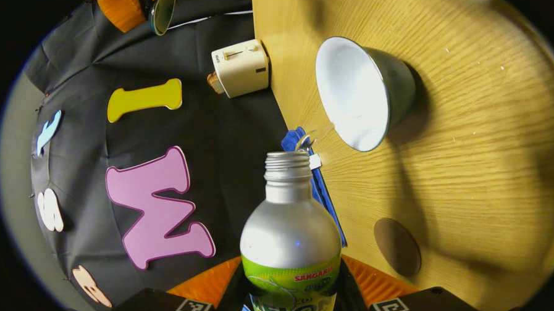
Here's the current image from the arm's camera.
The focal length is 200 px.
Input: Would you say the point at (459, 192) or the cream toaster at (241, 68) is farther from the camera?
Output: the cream toaster at (241, 68)
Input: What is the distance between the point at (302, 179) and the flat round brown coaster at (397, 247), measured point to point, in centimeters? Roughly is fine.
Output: 20 cm
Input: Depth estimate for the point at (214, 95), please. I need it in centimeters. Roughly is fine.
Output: 65 cm
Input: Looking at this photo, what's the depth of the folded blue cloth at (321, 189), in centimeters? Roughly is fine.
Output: 44 cm
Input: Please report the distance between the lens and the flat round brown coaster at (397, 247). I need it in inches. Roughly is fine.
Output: 8 in
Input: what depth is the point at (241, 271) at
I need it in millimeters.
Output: 107 mm
